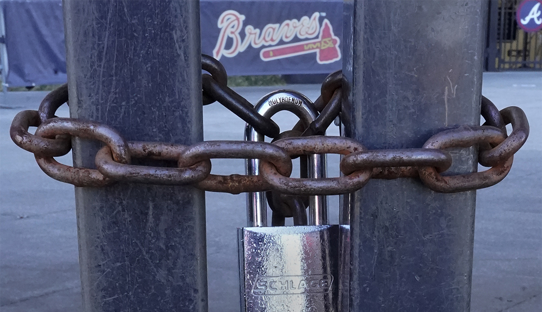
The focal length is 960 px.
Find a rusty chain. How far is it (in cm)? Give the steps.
Pixel: (267, 154)
Endpoints: (14, 139), (510, 154)
Size in pixels = sqrt((510 - 14)^2 + (154 - 139)^2) = 496 px
Real size ≈ 20.8 cm
Depth = focal length * real size / size in pixels = 960 * 20.8 / 496 = 40.3 cm
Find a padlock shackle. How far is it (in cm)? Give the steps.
Pixel: (314, 160)
Endpoints: (266, 226), (285, 90)
Size in pixels = sqrt((285 - 266)^2 + (226 - 90)^2) = 137 px
Real size ≈ 7.2 cm
Depth = focal length * real size / size in pixels = 960 * 7.2 / 137 = 50.5 cm
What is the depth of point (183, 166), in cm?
39.7
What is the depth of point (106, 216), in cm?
40.9
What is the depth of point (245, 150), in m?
0.395
